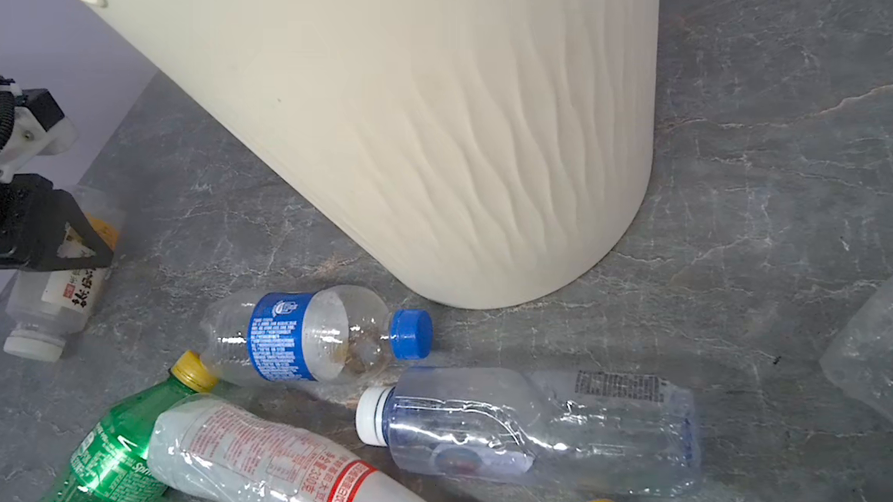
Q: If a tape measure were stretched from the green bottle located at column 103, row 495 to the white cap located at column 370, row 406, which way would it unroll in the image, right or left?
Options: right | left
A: right
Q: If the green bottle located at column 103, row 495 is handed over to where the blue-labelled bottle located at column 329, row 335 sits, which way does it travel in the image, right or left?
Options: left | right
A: right
